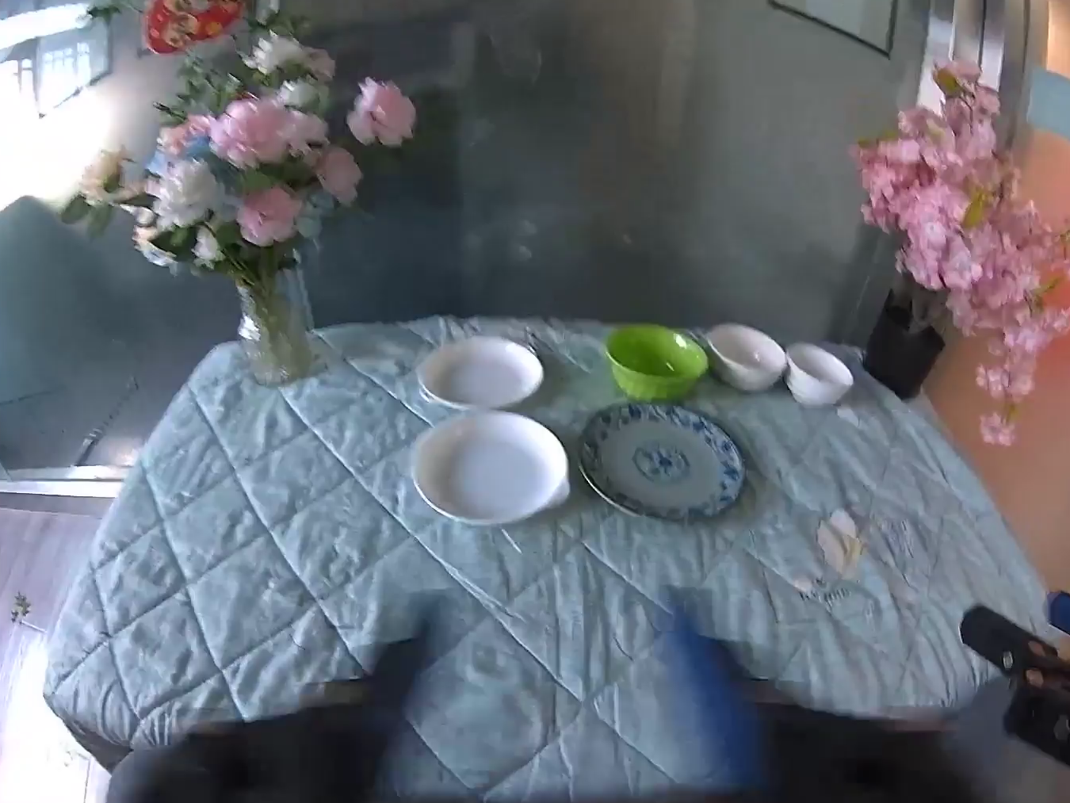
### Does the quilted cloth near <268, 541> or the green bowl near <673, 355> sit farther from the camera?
The green bowl

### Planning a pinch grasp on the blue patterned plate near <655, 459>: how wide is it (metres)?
0.174 m

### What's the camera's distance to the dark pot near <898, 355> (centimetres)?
60.2 cm

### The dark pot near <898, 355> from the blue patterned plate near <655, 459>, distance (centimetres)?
46.6 cm

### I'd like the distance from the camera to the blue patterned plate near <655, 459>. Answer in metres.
0.511 m

